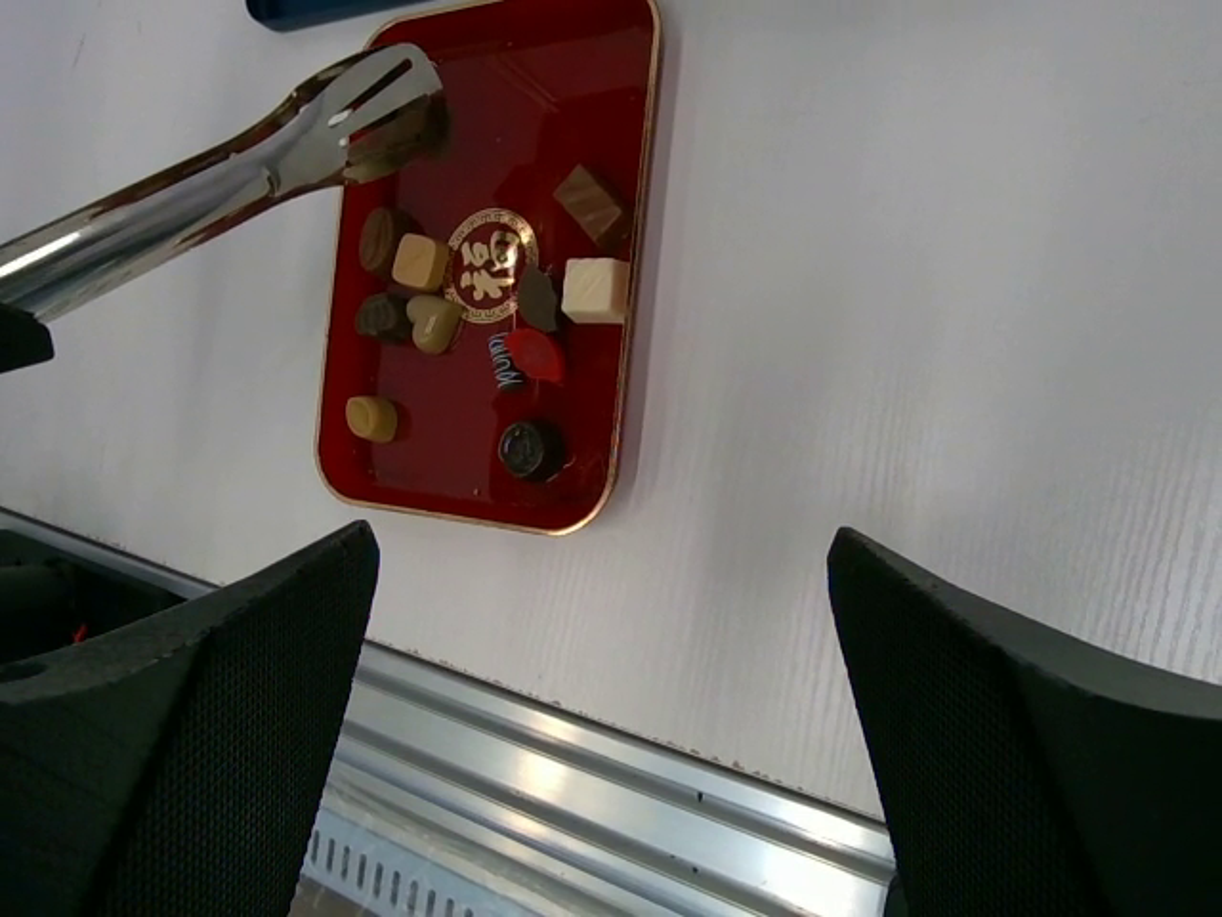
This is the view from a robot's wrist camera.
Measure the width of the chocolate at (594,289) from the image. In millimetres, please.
27
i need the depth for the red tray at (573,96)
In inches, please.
13.4
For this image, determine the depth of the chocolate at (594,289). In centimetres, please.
31.5
